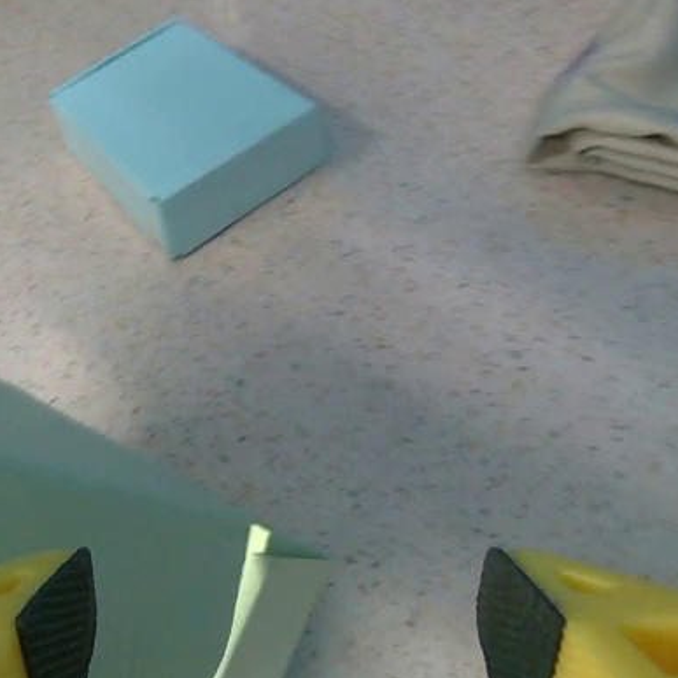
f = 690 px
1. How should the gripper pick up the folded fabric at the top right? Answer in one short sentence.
Pinch several of its layers together and lift slowly so it stays folded.
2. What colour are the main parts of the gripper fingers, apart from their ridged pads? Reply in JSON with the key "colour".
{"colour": "yellow"}
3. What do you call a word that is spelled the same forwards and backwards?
A palindrome
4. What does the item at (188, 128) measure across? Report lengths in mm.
116
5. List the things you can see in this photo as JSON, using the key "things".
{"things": ["closed light blue box", "green object with a pale flap", "folded cloth", "two gripper fingers", "speckled surface"]}
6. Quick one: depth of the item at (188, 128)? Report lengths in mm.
377
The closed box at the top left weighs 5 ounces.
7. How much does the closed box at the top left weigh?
5 ounces
